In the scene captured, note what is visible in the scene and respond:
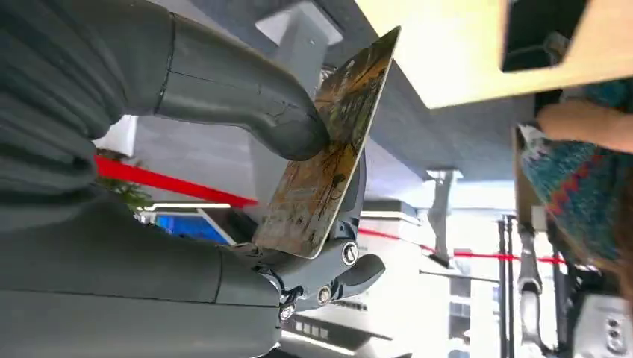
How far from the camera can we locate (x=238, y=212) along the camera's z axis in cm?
129.2

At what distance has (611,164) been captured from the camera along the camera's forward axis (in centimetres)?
56.5

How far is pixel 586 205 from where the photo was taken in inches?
23.14

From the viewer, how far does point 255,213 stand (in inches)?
49.88

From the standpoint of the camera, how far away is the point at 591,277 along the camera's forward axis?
147.9 cm
